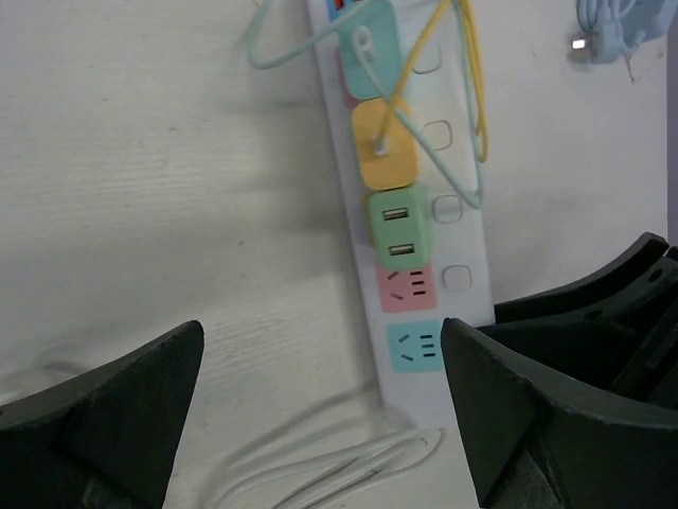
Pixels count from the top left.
(1) Which is more close to camera, the point at (130, 391) or the point at (317, 387)?
[A] the point at (317, 387) [B] the point at (130, 391)
Solution: [B]
(2) Which one's further back, the point at (431, 160) or the point at (521, 295)?
[A] the point at (521, 295) [B] the point at (431, 160)
Solution: [A]
(3) i need the depth for the point at (546, 425)
[A] 2.8 cm [B] 4.6 cm [C] 7.5 cm
Solution: [C]
(4) Tell me the distance between the camera and the point at (117, 251).
[A] 20.6 cm [B] 9.9 cm [C] 2.3 cm [D] 4.8 cm
Solution: [A]
(5) Tell me how far into the scene the point at (396, 298) sits, measured from the camera.
[A] 105.7 cm [B] 65.5 cm [C] 25.1 cm [D] 40.5 cm
Solution: [C]
